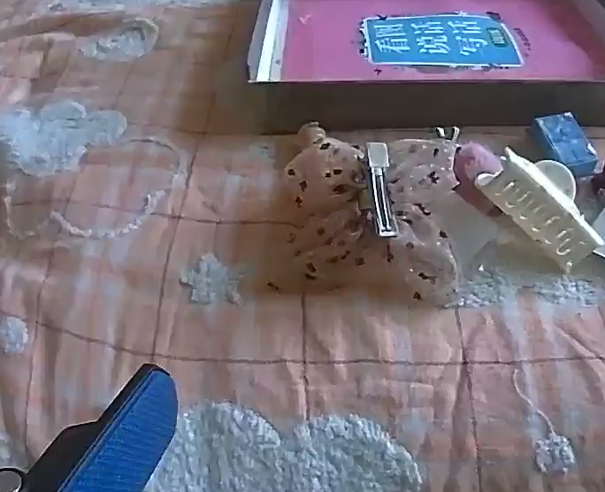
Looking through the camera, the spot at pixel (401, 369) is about 25 centimeters away.
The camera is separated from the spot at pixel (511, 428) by 23 centimeters.
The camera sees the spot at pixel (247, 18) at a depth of 45 centimeters.
